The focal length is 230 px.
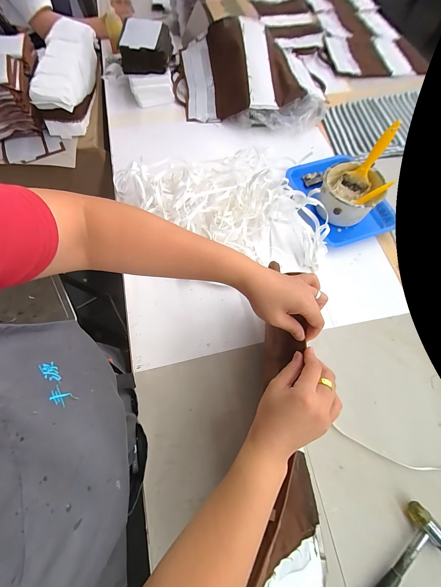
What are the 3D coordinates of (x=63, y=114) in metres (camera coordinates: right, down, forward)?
(-0.498, -0.569, 0.740)

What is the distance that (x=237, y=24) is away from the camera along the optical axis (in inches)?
25.51

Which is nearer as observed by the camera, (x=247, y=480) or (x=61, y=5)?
(x=247, y=480)

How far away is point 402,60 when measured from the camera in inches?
33.25

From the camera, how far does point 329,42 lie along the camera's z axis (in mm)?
877

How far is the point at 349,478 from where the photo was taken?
0.430 metres

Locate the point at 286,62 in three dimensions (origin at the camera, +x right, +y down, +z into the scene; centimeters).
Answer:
(21.6, -75.4, 75.9)

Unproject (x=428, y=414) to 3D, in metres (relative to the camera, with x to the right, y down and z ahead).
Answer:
(0.420, 0.244, 0.469)

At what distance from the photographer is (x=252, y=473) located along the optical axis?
0.230 metres

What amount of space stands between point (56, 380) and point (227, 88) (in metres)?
0.909

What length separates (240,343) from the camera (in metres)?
0.512

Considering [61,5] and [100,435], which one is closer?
[100,435]

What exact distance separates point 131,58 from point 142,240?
2.923 feet

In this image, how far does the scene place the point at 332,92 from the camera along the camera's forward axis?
2.615ft

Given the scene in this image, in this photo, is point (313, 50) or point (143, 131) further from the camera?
point (313, 50)

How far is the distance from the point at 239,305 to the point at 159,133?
0.673 m

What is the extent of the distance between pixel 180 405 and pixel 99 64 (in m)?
1.295

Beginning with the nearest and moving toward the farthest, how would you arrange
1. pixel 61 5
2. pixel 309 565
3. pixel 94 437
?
pixel 94 437, pixel 309 565, pixel 61 5

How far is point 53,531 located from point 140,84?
106.9cm

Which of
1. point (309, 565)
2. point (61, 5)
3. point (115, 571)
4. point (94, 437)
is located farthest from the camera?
point (61, 5)

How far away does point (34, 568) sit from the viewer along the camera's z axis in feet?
0.418

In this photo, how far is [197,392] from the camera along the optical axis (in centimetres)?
47.6

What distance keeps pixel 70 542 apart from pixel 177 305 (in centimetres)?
42.0
